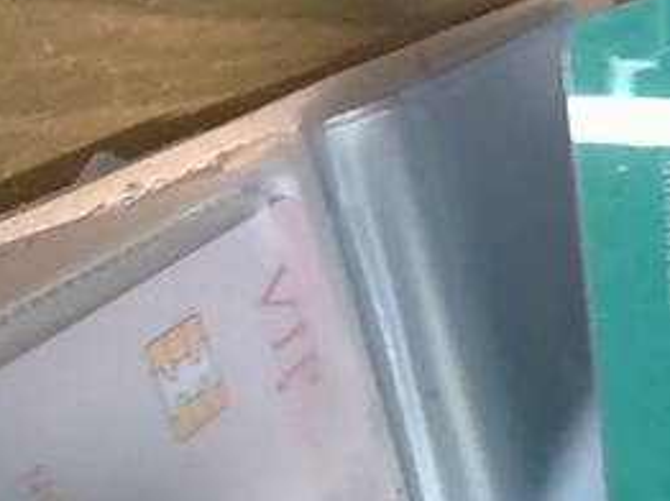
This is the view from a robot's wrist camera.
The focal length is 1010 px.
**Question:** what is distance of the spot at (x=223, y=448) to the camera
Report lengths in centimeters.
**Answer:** 10.7

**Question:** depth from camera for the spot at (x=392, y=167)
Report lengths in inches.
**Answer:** 5.3

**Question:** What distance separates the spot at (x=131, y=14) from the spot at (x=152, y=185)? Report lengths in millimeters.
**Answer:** 20

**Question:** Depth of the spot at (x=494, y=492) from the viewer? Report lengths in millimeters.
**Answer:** 149

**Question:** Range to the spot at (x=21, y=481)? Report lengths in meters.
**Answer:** 0.088

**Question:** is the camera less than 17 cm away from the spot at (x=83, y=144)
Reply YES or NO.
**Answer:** YES.

